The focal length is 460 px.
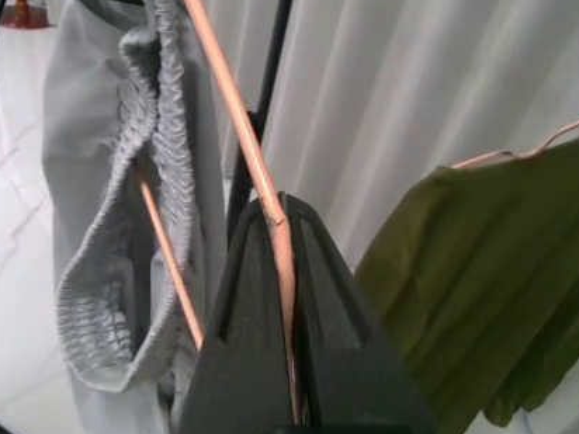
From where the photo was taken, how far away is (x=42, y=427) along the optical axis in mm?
1012

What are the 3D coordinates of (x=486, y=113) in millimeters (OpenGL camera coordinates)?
(462, 248, -1138)

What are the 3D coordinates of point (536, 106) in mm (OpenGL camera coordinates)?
(543, 248, -1077)

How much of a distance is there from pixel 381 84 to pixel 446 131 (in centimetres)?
23.4

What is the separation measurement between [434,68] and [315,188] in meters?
0.59

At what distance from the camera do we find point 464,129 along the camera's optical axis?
3.867 feet

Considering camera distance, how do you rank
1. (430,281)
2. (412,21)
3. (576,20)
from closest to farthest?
(430,281) → (576,20) → (412,21)

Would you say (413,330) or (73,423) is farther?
(73,423)

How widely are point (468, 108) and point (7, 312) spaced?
4.414 feet

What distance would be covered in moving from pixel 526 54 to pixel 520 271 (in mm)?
678

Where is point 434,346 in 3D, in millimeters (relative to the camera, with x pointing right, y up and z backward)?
(188, -170, -622)

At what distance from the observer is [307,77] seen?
1.50 metres

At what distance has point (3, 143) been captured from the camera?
1.75 metres

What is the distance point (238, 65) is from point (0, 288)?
3.481 feet

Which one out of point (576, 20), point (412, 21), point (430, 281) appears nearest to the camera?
point (430, 281)

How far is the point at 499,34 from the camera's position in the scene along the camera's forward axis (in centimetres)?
106.4

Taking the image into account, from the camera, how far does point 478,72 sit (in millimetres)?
1122

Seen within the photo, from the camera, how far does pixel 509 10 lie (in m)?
1.03

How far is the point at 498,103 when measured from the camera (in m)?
1.12

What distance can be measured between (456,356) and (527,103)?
70.1 centimetres

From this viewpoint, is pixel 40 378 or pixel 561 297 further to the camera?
pixel 40 378

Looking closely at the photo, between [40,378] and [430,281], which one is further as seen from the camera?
[40,378]

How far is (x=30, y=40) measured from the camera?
99.45 inches
